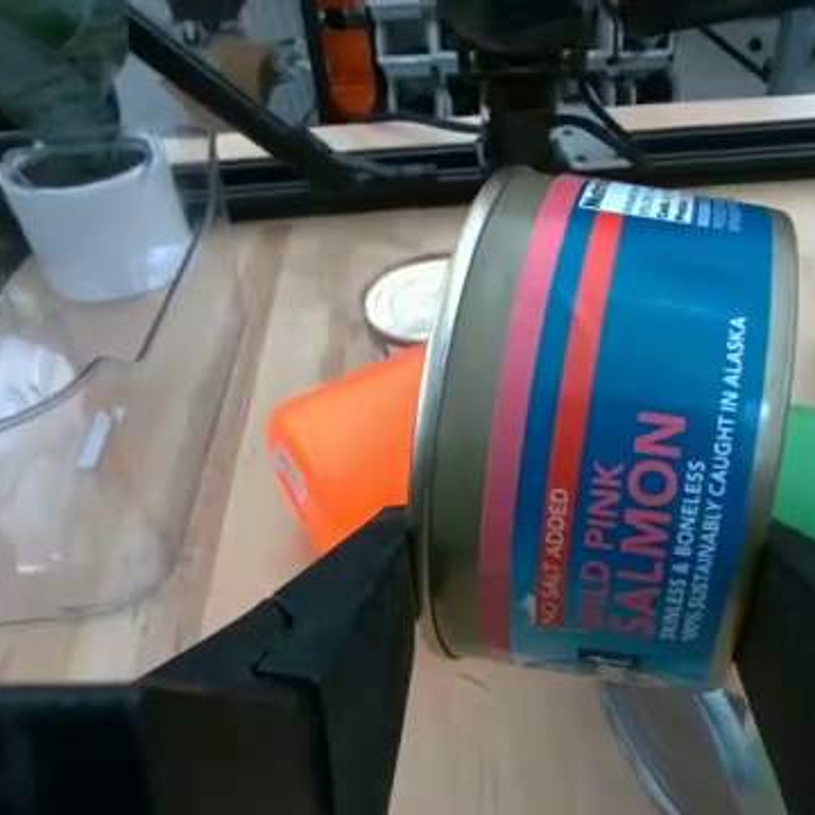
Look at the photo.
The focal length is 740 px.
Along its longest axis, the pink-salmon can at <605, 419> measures 66 mm.
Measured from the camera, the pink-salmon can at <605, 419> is 85 mm away.
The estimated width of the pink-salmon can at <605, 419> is 43 mm.
